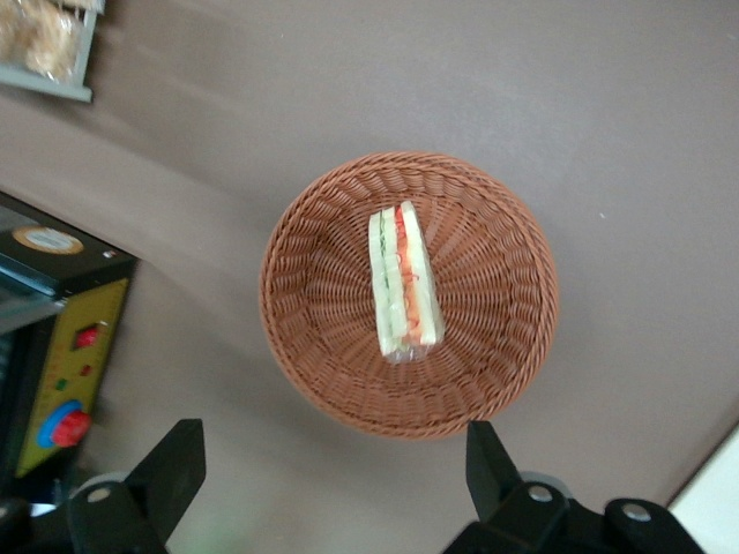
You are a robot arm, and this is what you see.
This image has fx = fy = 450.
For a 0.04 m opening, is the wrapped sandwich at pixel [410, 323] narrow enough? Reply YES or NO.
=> NO.
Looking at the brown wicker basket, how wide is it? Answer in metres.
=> 0.288 m.
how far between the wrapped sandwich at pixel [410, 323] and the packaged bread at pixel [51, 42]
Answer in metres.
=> 0.442 m.
